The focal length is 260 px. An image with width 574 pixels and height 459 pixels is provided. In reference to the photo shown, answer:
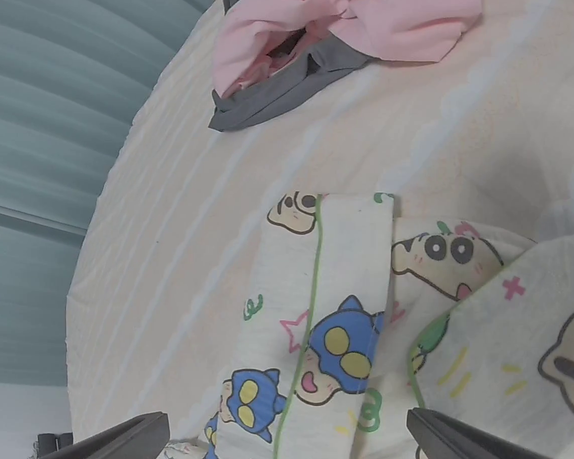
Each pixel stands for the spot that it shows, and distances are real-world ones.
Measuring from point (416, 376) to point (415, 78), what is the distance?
0.172 m

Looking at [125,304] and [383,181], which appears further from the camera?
[125,304]

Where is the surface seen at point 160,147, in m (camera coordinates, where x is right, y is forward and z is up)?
(-0.236, 0.468, 0.163)

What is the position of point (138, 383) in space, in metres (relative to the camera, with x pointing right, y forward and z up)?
(-0.194, 0.266, -0.190)

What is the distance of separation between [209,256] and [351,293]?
0.498 feet

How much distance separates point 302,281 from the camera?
134mm

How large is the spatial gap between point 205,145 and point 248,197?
14.1cm

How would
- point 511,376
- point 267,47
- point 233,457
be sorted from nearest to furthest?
point 511,376 → point 233,457 → point 267,47

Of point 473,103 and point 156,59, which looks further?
point 156,59

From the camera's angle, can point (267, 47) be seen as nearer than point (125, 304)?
Yes

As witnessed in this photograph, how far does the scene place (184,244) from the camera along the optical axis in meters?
0.272

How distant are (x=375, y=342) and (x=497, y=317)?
0.162 ft

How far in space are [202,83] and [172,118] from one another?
98 millimetres

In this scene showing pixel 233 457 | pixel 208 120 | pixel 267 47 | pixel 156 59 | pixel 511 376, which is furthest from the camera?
pixel 156 59

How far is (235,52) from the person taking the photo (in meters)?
0.213

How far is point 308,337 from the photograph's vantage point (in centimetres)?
12.0

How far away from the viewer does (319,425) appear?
9.5 cm

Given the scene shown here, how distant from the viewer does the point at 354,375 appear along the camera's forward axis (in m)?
0.097

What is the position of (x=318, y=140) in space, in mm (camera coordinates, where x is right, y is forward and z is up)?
(22, 188, 64)

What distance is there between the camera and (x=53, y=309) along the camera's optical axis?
4.082 feet

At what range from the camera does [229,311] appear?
0.189m

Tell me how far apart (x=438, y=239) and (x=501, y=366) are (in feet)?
0.188

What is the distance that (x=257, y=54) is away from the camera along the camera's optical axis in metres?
0.212
